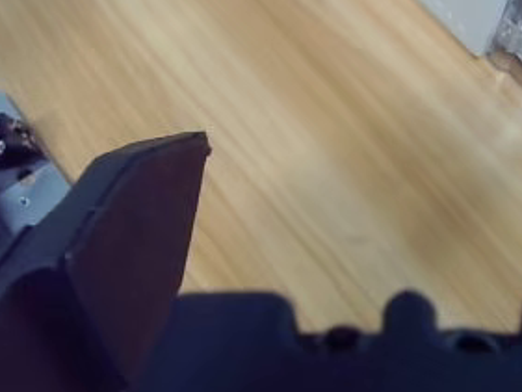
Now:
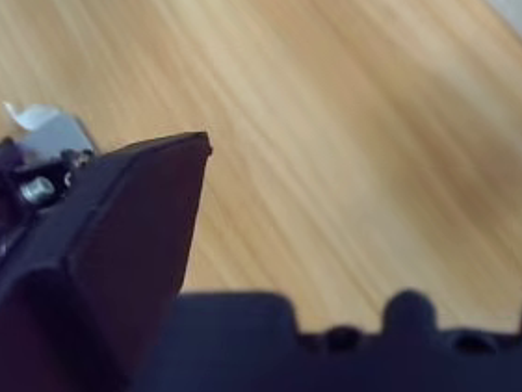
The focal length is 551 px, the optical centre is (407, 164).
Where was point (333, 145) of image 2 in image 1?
[269, 113]
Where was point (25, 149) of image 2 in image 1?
out of view
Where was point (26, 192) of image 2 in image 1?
out of view
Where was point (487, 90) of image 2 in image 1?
[409, 62]
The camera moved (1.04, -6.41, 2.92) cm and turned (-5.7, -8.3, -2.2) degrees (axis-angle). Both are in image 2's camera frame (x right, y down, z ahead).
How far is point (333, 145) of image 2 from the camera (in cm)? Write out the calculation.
Match in image 1: (269, 113)
Lens distortion: small
With the camera's turn undone = (269, 113) rotated by (5.7, 8.3, 2.2) degrees = (353, 55)
Disparity in y = 55 − 145 = -90 px
Pixels from centre = 55 − 164 = -109 px
Depth = (focal length × move down − pixels from centre × move ahead) / disparity = (551 × (-6.41) − (-109) × 2.92) / (-90) = (-3531.91 − (-318.28)) / (-90) = -3213.63 / (-90) = 35.7 cm
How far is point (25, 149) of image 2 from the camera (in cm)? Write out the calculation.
Match in image 1: out of view, so can't triangulate
Depth ≈ 36.5 cm
